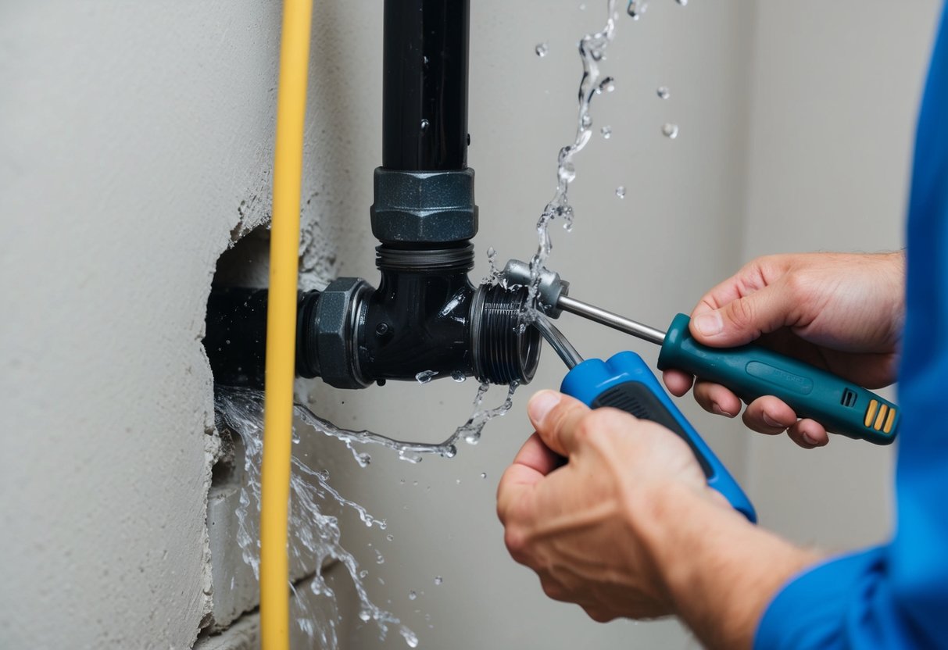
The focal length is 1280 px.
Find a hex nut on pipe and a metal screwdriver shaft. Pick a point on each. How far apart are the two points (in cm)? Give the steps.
Hex nut on pipe: pixel (341, 332), depth ~ 67.3 cm
Metal screwdriver shaft: pixel (610, 319), depth ~ 66.6 cm
Offset across the image ~ 14.1 cm
Depth offset = 67.3 - 66.6 = 0.7 cm
Total distance = sqrt(offset across the image**2 + depth offset**2) = sqrt(14.1**2 + 0.7**2) = 14.1 cm
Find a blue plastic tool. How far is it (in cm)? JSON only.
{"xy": [653, 406], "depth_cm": 58.5}
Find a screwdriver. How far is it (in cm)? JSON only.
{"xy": [740, 368], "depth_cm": 64.0}
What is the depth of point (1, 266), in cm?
52.0
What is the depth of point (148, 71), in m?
0.582
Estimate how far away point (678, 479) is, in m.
0.524
